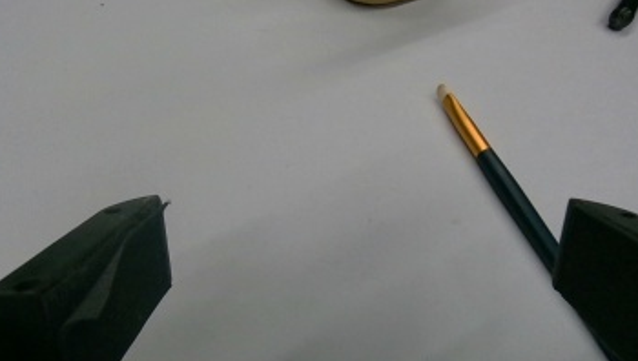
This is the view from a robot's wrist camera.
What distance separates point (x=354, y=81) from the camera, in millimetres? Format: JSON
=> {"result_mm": 198}
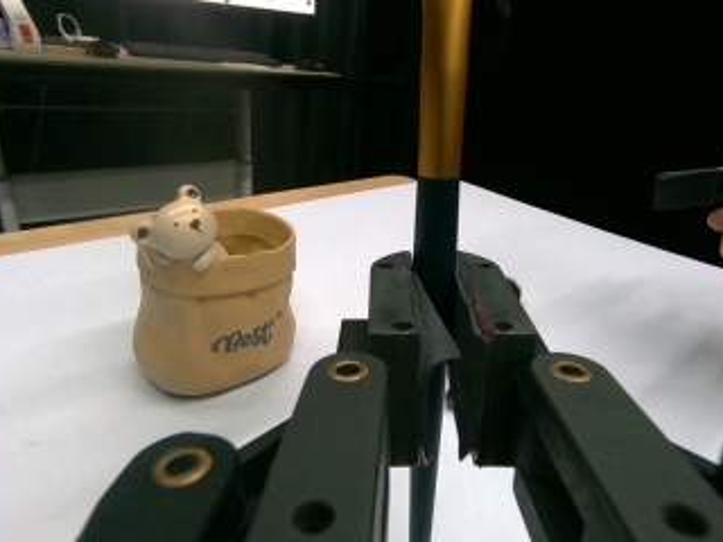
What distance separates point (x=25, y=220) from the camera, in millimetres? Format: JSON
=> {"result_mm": 1526}
